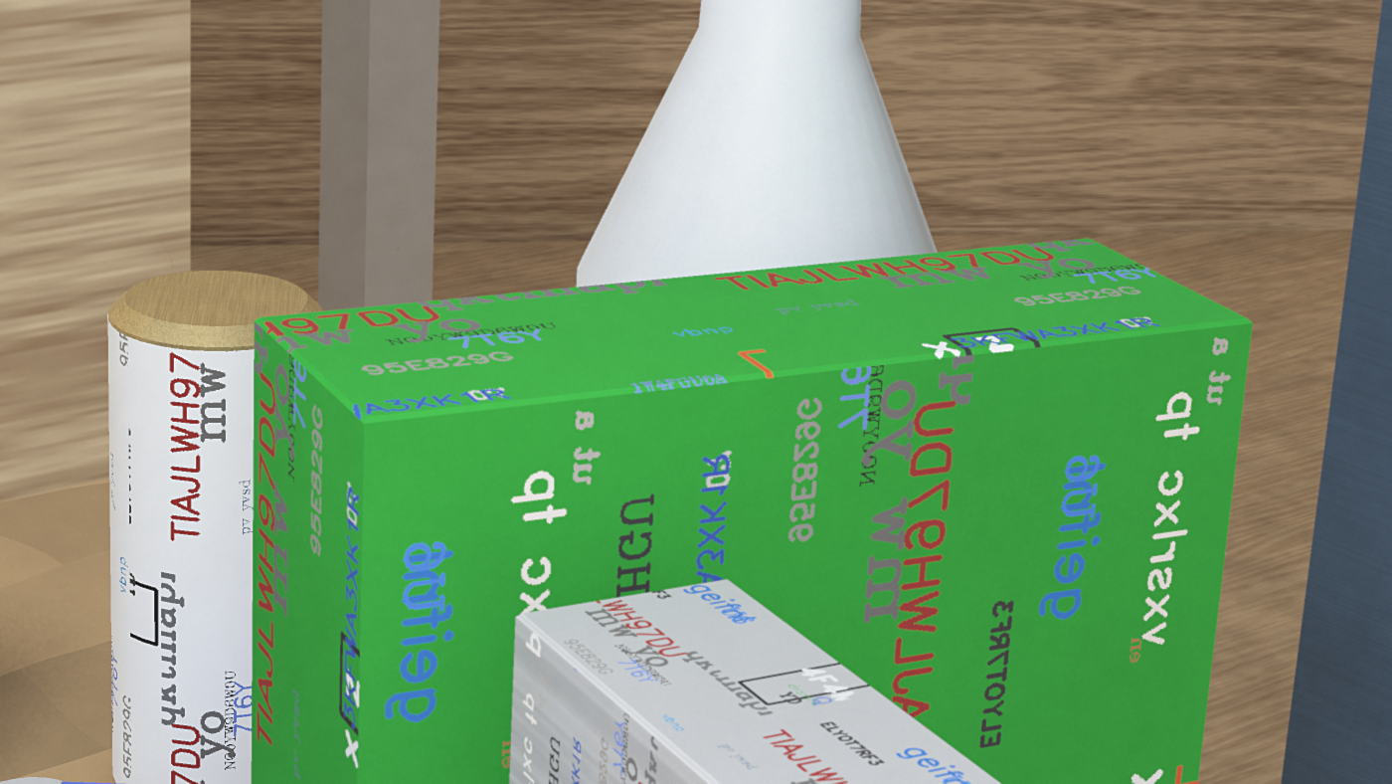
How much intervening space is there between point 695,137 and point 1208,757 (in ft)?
5.920

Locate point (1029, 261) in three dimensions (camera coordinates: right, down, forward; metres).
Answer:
(0.063, -0.025, 0.580)

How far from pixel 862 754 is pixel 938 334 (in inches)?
4.55

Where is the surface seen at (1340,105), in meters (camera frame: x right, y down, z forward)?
(0.772, -0.342, 3.683)

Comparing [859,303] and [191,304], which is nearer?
[859,303]

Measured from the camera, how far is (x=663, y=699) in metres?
0.453

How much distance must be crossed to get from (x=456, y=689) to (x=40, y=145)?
25.90 inches

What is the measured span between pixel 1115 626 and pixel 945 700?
0.120 feet

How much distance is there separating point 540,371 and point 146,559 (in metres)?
0.282

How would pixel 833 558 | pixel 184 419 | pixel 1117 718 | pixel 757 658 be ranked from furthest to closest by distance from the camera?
pixel 184 419 → pixel 1117 718 → pixel 833 558 → pixel 757 658

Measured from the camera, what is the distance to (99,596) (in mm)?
917

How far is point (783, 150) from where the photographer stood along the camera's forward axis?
59.3 cm

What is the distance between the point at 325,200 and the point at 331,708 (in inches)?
80.38

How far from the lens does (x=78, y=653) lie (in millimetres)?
879

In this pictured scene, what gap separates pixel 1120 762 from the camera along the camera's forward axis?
57.4 cm

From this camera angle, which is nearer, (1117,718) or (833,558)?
(833,558)

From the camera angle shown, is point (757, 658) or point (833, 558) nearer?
point (757, 658)

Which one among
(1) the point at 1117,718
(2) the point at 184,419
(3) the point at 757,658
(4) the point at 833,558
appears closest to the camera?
(3) the point at 757,658

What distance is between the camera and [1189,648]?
57.2 centimetres

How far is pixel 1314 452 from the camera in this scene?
2984 mm

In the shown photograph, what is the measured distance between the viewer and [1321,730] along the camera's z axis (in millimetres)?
1949

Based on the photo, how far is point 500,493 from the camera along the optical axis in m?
0.495

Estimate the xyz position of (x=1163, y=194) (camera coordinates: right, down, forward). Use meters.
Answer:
(0.558, -0.235, 3.669)
